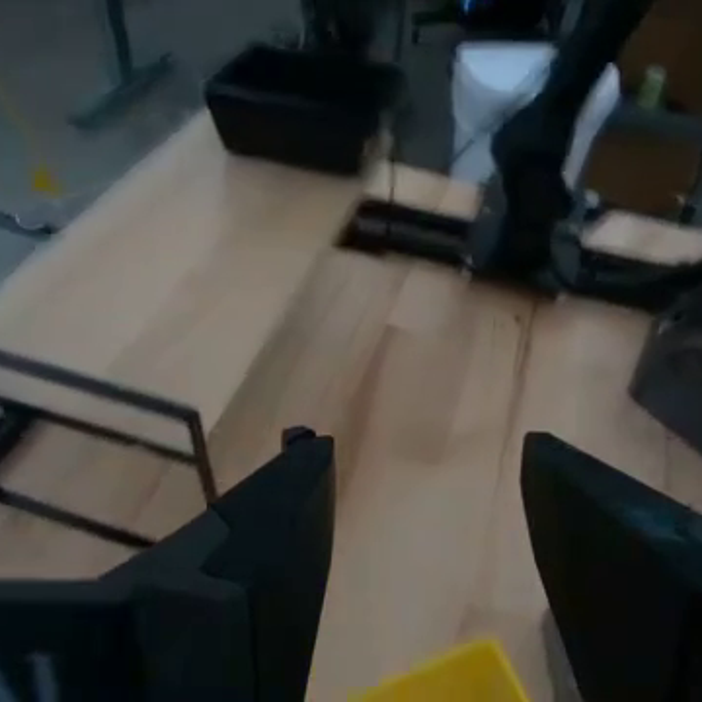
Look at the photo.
I'm curious how wide the black basket @ (x=297, y=104) is. Report lengths in cm. No need to be exact. Digits only. Answer: 10
Actual length of the black basket @ (x=297, y=104), please. Report lengths in cm. No need to be exact. Digits only. Answer: 16
Find the distance between the yellow basket @ (x=467, y=675) and the black basket @ (x=297, y=104). Report lengths in cm. No need to be exact. Digits only. Answer: 45
